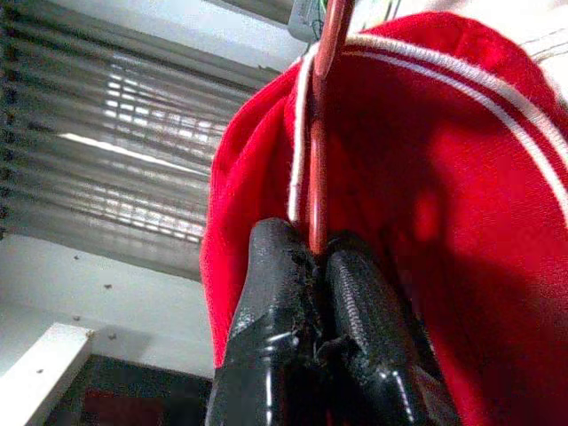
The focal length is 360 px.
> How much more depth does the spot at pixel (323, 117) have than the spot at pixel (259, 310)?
0.039 m
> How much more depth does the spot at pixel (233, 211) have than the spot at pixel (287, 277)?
0.050 m
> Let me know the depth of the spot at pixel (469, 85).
0.110 m
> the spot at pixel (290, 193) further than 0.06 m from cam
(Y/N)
Y
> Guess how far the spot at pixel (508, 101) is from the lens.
0.108 m
